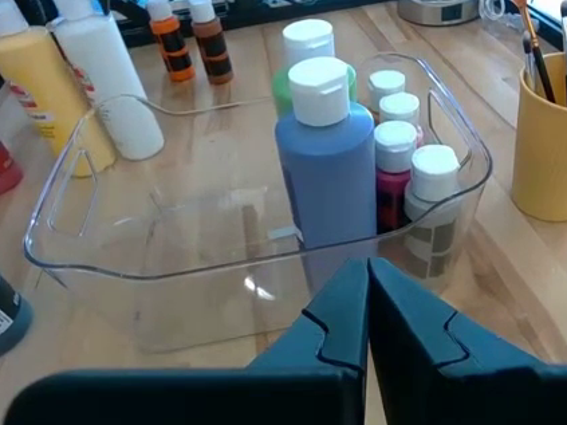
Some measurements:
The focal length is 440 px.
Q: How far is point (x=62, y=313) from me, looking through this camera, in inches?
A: 13 inches
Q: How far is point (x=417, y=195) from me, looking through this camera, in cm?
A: 24 centimetres
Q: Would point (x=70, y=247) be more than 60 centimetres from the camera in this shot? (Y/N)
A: N
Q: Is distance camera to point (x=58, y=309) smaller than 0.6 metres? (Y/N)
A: Y
